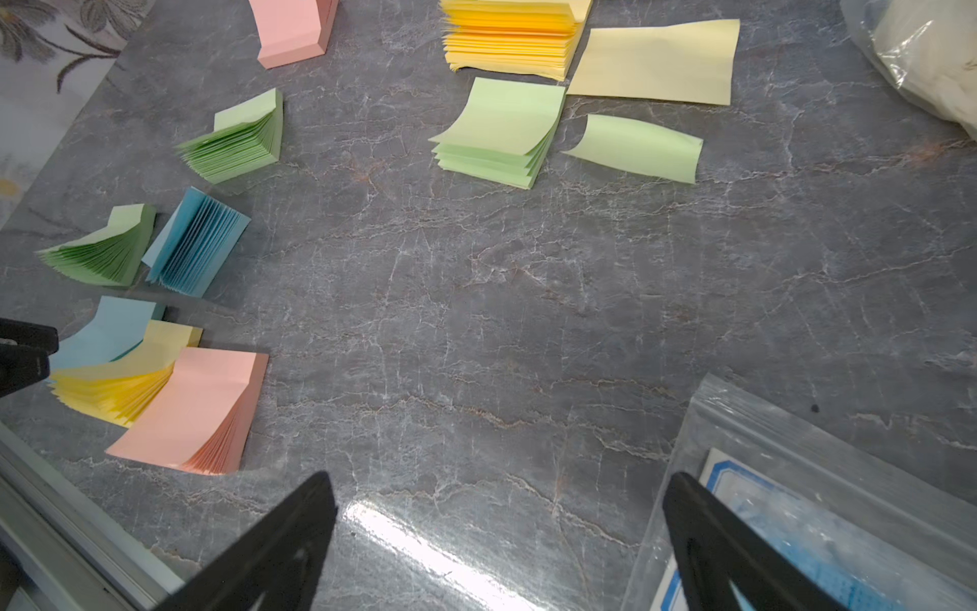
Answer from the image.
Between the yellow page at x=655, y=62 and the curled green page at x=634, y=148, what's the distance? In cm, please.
7.2 cm
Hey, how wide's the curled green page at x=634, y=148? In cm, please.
3.5 cm
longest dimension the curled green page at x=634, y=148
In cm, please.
7.7 cm
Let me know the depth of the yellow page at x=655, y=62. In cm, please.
24.9 cm
